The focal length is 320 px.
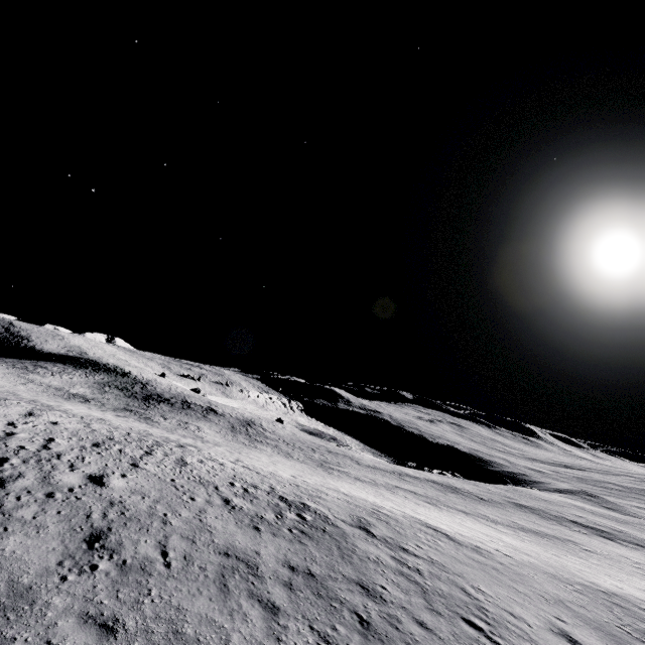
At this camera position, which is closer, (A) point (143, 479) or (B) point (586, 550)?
(A) point (143, 479)

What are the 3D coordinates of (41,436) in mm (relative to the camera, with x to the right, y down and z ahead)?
(-14795, 6030, 17000)

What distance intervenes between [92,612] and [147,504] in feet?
18.6

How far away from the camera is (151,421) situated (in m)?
45.9

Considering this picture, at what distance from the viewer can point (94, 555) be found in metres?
9.05

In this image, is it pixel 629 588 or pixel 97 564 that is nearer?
pixel 97 564

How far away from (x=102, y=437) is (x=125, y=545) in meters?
12.7

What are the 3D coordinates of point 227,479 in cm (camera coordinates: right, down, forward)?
(-543, 894, 1839)

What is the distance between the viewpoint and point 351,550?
1310 centimetres

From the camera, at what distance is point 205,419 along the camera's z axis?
58.4m

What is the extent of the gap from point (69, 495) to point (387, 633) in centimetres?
1169

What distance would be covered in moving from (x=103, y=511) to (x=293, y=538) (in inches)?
277

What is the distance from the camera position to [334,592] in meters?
10.0

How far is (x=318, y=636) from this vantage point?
8.10 m

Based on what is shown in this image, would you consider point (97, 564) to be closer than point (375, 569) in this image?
Yes

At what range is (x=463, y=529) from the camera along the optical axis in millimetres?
23406

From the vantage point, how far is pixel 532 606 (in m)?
12.2

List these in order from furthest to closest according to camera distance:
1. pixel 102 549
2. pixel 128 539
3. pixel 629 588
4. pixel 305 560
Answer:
1. pixel 629 588
2. pixel 305 560
3. pixel 128 539
4. pixel 102 549

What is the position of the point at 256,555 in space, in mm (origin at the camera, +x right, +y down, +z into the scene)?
(-2245, 7935, 10969)

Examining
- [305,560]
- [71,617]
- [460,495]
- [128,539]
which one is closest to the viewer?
[71,617]

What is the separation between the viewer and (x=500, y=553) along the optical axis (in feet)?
60.2

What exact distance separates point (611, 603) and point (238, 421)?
58.0 m

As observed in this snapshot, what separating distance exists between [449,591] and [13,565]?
13438 millimetres
